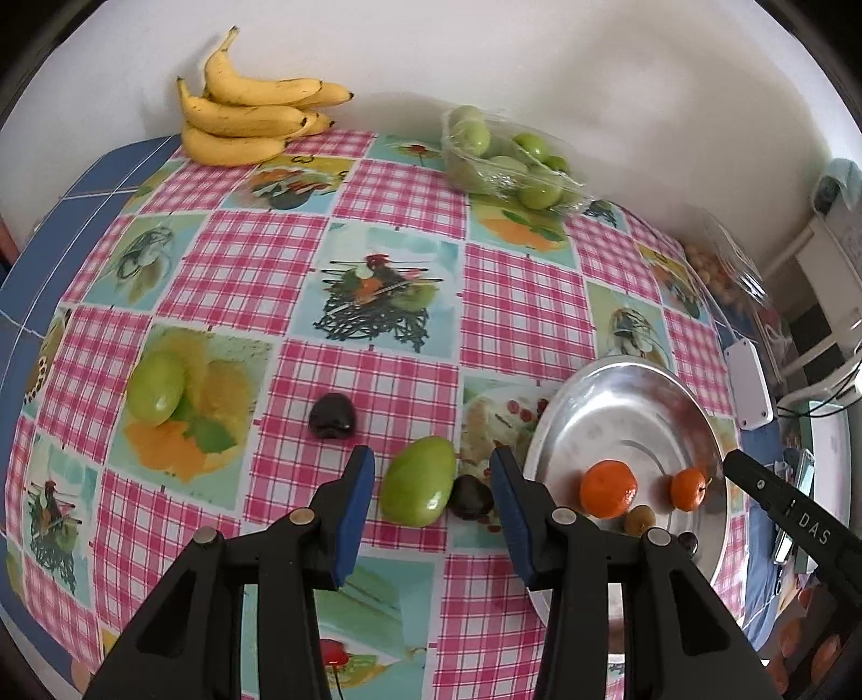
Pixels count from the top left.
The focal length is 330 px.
For the longest reach from an image edge to the steel bowl located at (x=624, y=409), should the arm enter from the right or left edge?
=> left
A hand sweeping in sideways from the left side of the frame would come level with which one first, the green fruit located at (x=420, y=475) or the orange located at (x=609, y=484)?
=> the green fruit
To line the green fruit located at (x=420, y=475) up horizontally with the orange located at (x=609, y=484) in the image, which way should it not slide, right or left?
=> left
Which way does the steel bowl located at (x=624, y=409) travel if it's shoved inward, toward the photo's middle, left or right?
=> left
